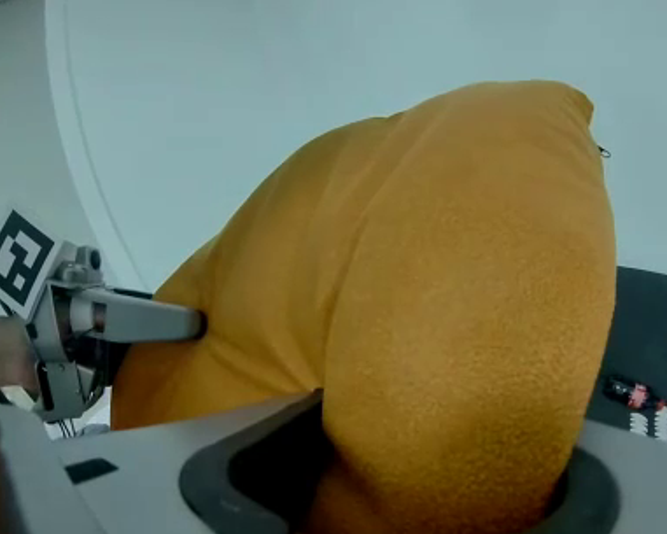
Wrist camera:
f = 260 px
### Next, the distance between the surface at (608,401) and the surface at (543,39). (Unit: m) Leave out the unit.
0.781

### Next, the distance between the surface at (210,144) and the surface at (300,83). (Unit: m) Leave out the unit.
0.501

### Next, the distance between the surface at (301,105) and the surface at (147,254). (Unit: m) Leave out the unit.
0.971

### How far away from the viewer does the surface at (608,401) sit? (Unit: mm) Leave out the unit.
293

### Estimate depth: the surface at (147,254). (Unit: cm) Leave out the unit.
115.7

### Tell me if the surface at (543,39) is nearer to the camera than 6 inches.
No.

